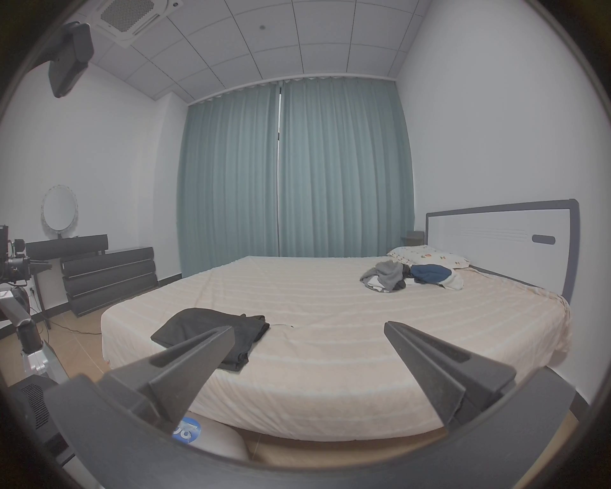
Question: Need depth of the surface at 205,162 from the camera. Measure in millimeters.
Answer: Somewhere near 2011 mm.

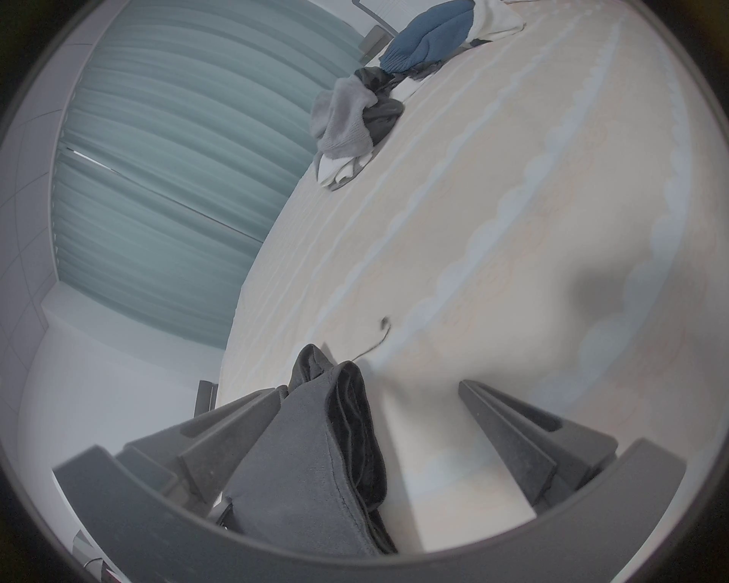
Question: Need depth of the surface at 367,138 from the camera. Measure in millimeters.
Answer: Somewhere near 234 mm.

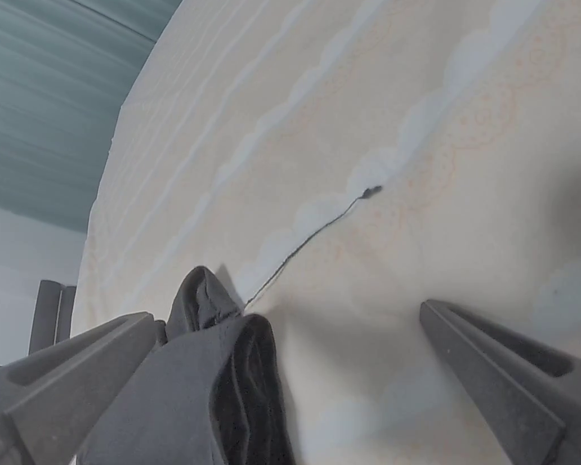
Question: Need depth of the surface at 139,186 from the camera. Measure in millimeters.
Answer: Somewhere near 379 mm.

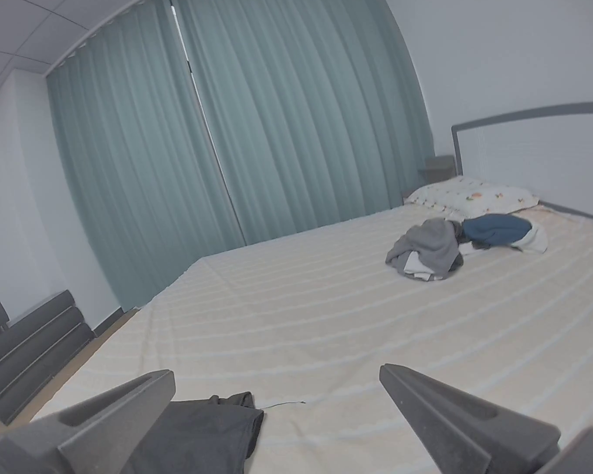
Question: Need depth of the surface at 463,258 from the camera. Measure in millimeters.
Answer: Somewhere near 633 mm.

